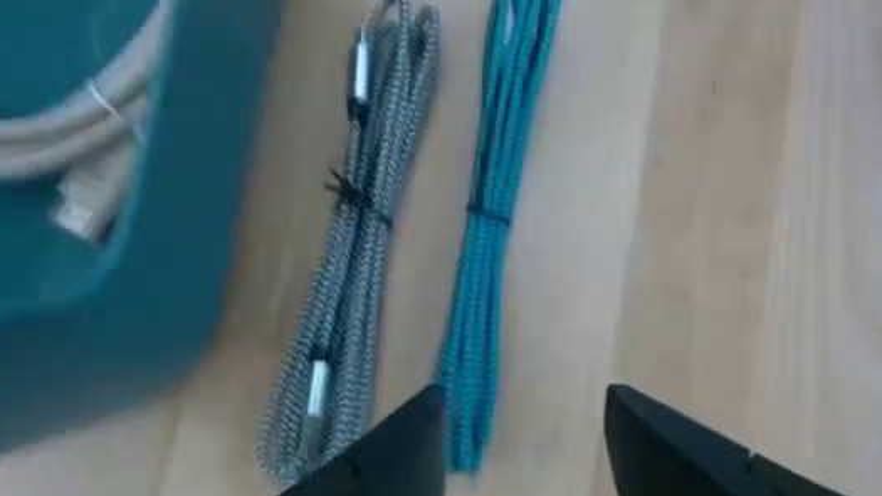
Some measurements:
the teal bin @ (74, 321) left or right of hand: Left
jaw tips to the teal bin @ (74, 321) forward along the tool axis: 0.006 meters
